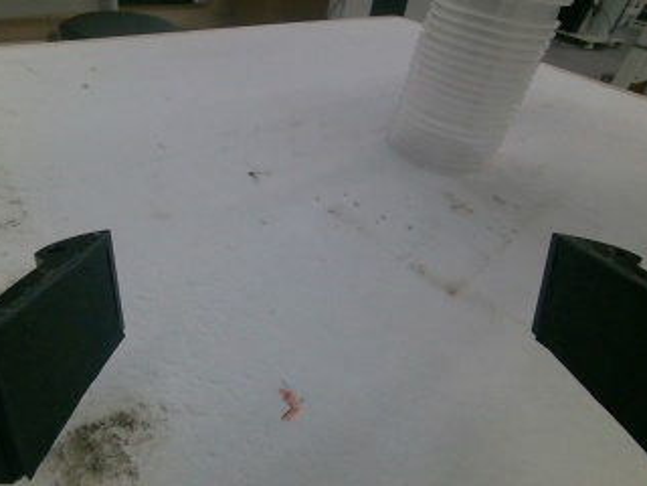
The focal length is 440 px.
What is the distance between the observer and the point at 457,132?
266 millimetres

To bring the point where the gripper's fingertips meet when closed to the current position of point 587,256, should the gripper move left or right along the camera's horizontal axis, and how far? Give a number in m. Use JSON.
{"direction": "right", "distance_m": 0.044}

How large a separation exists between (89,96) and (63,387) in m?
0.272

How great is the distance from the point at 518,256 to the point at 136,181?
19.8 centimetres

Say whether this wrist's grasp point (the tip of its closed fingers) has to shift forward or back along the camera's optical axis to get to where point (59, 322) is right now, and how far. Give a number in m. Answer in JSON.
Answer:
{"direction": "back", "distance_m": 0.045}

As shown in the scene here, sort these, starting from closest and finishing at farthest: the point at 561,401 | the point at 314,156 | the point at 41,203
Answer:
the point at 561,401, the point at 41,203, the point at 314,156

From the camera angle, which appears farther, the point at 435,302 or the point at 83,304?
the point at 435,302

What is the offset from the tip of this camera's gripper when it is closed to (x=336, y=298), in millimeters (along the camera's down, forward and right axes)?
(15, 67, 5)

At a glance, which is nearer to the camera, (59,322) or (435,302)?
(59,322)

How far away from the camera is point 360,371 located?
0.155 meters

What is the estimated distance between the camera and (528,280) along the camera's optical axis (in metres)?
0.215

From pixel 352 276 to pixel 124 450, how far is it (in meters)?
0.110

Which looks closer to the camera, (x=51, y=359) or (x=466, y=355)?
(x=51, y=359)

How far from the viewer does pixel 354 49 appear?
1.632 ft

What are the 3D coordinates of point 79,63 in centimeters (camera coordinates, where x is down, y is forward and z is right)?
(-14.0, 32.5, -19.0)

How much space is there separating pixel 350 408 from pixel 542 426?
0.066 meters

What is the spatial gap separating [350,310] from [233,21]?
8.239 feet

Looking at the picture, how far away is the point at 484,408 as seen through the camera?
154mm

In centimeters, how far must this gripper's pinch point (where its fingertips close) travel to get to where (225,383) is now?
5.6

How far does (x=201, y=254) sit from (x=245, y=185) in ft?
0.201

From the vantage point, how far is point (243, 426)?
0.426 ft

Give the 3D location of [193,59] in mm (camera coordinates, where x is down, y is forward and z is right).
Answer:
(-160, 375, -114)

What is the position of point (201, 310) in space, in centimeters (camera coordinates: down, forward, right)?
(2.5, 16.1, -4.6)

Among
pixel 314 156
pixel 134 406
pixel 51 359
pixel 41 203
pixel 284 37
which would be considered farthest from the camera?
pixel 284 37

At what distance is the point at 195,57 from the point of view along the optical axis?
1.244 ft

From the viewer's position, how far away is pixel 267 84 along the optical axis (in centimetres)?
36.0

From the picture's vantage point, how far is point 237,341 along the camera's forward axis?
0.154 metres
